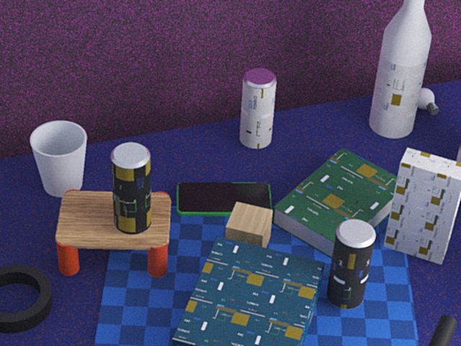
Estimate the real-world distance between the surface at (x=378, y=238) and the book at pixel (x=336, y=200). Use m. around 0.09 m
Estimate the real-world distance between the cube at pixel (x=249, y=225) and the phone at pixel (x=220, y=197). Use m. around 0.12 m
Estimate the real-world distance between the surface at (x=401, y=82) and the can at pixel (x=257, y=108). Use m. around 0.24 m
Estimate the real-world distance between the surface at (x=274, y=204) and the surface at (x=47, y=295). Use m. around 0.39 m
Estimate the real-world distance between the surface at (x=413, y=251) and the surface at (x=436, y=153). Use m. around 0.25 m
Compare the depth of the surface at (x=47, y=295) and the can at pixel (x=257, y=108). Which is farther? the can at pixel (x=257, y=108)
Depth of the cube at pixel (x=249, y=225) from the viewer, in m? around 1.45 m
